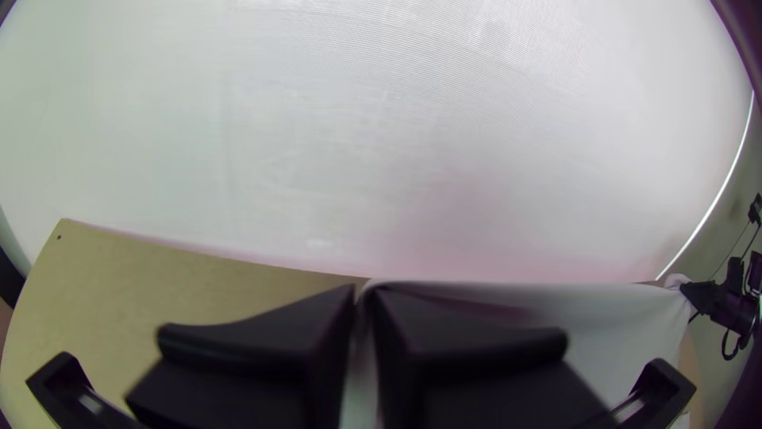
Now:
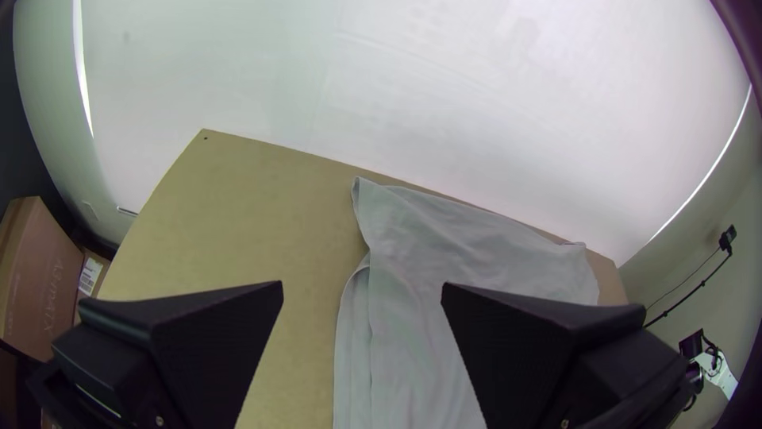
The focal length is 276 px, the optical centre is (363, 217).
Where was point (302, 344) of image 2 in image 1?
out of view
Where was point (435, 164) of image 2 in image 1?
[457, 231]
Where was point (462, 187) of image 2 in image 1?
[507, 257]
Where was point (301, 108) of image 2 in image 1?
[154, 165]
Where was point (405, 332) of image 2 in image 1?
out of view
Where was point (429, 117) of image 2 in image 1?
[433, 129]
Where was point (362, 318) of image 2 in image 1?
out of view
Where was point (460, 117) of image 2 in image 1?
[506, 121]
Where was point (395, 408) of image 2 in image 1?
out of view
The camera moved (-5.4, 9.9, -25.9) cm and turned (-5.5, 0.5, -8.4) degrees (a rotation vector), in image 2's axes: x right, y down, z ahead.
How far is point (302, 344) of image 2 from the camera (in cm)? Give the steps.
Match in image 1: out of view, so can't triangulate
Depth ≈ 27.1 cm
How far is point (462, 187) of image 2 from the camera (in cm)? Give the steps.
Match in image 1: (507, 257)
Lens distortion: too large to triangulate
Depth ≈ 52.3 cm
